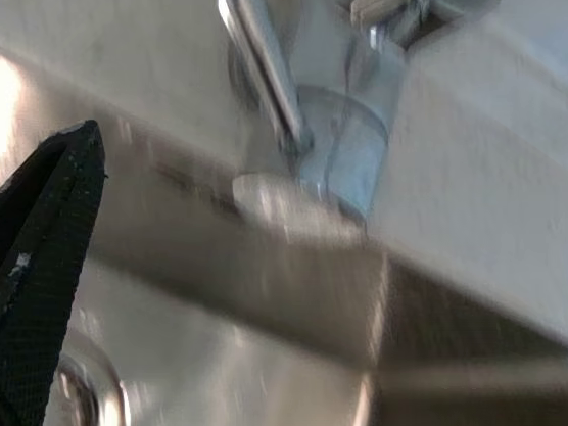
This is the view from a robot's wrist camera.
<question>Is a faucet in the frame? Yes or no?</question>
<answer>Yes</answer>
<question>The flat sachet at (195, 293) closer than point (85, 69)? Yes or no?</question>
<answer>I don't see the flat sachet anywhere in the frame.</answer>
